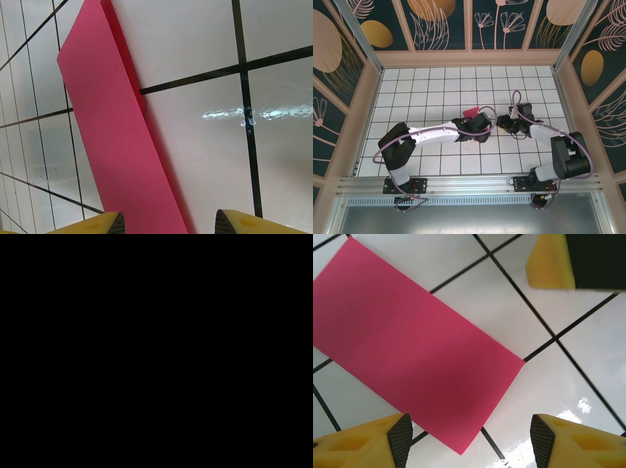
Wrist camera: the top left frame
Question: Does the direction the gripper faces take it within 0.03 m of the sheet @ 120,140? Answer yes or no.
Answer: No

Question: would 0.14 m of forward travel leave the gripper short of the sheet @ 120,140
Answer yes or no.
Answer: No

